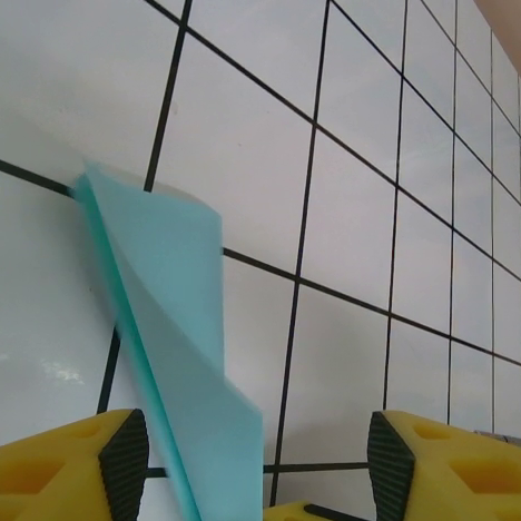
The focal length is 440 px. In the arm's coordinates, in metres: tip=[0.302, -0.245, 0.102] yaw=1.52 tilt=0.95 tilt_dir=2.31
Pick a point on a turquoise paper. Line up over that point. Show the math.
Turquoise paper: pixel (158, 242)
Where the gripper would land: (76, 392)
Gap right in the image ≈ 0.032 m
Gap up in the image ≈ 0.061 m
Image right, in the arm's axes = (cos(yaw), sin(yaw)) = (cos(1.52), sin(1.52)) = (0.051, 0.999)
Image up, in the arm's axes = (-sin(yaw), cos(yaw)) = (-0.999, 0.051)
Move = gap right * image right + gap up * image up = 0.032 * (0.051, 0.999) + 0.061 * (-0.999, 0.051) = (-0.059, 0.035) m
Goal = tip + move = (0.302, -0.245) + (-0.059, 0.035) = (0.243, -0.210) m
Length of the move = sqrt((-0.059)^2 + 0.035^2) = 0.069 m
Already lined up (within 0.02 m)? 0.069 >= 0.02, so no
